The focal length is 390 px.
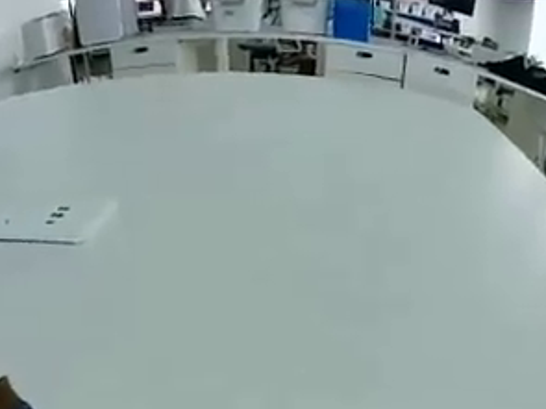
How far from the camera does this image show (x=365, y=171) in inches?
14.06

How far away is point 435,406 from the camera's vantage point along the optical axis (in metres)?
0.146

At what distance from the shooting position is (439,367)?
0.544 feet

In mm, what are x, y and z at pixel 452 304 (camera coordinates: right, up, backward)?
(106, -51, -206)

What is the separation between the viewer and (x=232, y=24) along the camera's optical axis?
6.424 feet

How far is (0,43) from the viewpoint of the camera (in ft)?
6.811

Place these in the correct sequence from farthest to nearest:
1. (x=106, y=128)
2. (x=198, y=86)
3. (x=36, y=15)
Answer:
1. (x=36, y=15)
2. (x=198, y=86)
3. (x=106, y=128)

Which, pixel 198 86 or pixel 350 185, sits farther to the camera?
pixel 198 86

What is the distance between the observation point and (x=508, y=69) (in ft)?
6.224

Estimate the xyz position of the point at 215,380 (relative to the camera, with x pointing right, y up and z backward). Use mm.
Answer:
(-24, -75, -153)

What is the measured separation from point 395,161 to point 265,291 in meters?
0.242

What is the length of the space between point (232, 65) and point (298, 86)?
3791 millimetres

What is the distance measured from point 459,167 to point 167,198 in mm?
311

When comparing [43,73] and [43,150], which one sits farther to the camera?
[43,73]

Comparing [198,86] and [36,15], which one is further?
[36,15]

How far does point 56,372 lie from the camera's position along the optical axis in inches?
5.83

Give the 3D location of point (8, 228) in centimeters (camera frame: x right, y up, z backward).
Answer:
(-20.7, -0.6, -26.0)

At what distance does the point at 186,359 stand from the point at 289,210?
0.485 feet

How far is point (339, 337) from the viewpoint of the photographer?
0.588ft

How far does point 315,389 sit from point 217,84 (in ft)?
2.001

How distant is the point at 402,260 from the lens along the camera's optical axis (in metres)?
0.239

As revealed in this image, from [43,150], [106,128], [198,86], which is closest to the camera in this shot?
[43,150]

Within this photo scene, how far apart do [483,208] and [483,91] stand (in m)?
4.997
